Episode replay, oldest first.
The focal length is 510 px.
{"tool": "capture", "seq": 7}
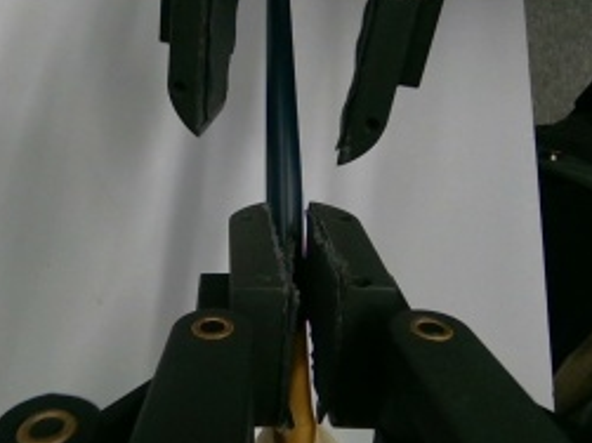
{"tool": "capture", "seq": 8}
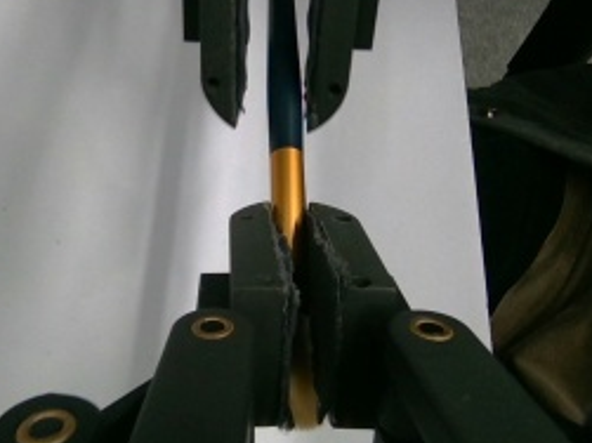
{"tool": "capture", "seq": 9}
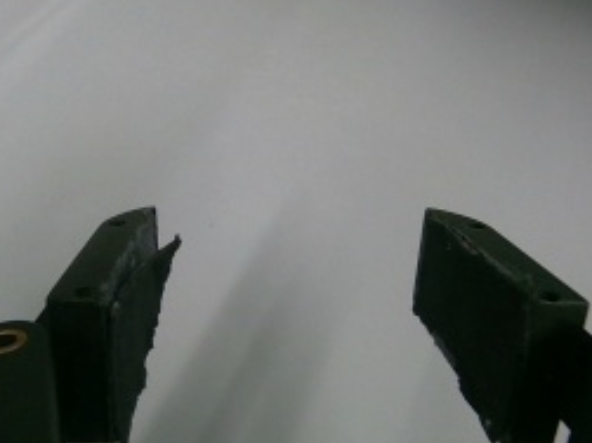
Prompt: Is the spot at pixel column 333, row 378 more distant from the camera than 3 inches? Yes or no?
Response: Yes.

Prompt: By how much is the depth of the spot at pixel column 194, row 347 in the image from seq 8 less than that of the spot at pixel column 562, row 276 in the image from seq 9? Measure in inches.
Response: 5.5 inches.

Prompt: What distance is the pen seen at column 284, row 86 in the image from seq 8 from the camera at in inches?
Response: 4.0 inches.

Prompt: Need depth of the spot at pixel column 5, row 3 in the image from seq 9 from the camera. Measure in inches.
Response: 8.3 inches.

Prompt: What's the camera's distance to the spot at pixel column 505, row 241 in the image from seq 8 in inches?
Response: 13.1 inches.

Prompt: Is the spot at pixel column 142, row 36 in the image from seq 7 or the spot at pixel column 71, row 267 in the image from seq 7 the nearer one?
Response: The spot at pixel column 71, row 267 in the image from seq 7.

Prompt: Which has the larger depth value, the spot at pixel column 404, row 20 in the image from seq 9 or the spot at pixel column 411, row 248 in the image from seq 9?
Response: The spot at pixel column 404, row 20 in the image from seq 9.

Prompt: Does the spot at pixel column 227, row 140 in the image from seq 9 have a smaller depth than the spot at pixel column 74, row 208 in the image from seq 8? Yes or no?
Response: No.

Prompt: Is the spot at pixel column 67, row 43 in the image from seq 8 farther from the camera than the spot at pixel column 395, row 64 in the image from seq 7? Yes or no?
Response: Yes.

